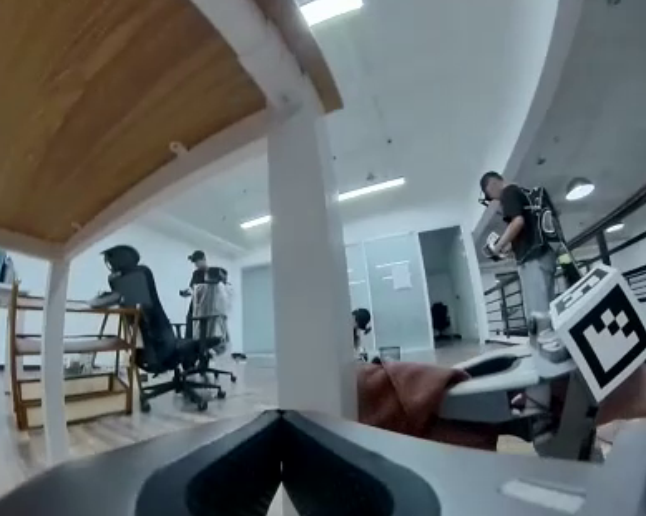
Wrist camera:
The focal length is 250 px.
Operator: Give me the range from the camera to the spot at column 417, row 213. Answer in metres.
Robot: The depth is 5.260 m.
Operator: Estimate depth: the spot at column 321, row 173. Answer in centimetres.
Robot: 20.5 cm from the camera.
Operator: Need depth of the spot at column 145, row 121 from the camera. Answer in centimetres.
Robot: Estimated at 24.8 cm.
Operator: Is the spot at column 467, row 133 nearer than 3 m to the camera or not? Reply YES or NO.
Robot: NO
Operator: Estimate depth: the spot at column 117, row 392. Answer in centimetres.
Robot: It's roughly 100.4 cm from the lens.
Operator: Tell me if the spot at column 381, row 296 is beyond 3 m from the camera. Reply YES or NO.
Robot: YES
